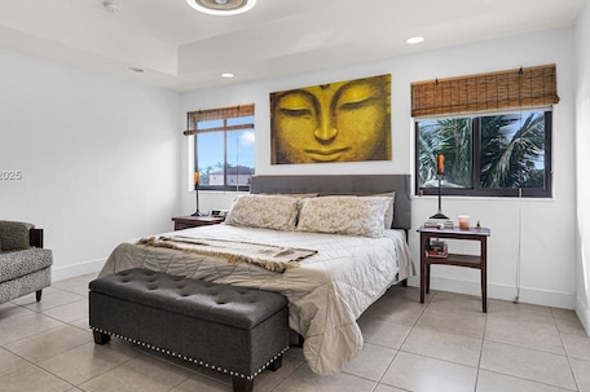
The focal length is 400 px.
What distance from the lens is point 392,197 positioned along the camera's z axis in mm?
3985

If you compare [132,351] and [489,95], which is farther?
[489,95]

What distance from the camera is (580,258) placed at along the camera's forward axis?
3287 millimetres

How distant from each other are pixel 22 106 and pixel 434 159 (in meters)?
4.20

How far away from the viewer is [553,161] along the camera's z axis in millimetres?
3561

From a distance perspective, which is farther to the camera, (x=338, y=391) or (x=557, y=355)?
(x=557, y=355)

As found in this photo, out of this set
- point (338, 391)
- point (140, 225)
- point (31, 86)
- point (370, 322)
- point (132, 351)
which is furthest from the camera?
point (140, 225)

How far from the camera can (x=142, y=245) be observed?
3.02 m

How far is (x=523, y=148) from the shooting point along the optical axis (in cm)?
375

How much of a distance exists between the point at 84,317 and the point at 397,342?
2.43 metres

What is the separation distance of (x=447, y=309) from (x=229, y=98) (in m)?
3.56

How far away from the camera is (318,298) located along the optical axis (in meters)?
2.30

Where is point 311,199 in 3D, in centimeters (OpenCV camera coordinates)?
(16, 3, 404)

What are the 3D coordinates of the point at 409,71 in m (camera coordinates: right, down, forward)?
(1.15, -1.27, 4.05)

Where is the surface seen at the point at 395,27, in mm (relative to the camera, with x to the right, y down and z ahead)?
(828, -1404, 3291)

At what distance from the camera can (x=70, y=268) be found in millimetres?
4269

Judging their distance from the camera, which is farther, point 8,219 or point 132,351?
point 8,219

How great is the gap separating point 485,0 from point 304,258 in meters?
2.27

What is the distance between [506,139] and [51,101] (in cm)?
459

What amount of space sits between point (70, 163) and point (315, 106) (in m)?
2.82

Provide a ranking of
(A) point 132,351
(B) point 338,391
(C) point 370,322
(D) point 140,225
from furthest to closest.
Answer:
(D) point 140,225, (C) point 370,322, (A) point 132,351, (B) point 338,391

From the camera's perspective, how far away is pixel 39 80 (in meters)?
3.88

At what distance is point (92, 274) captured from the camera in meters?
4.46
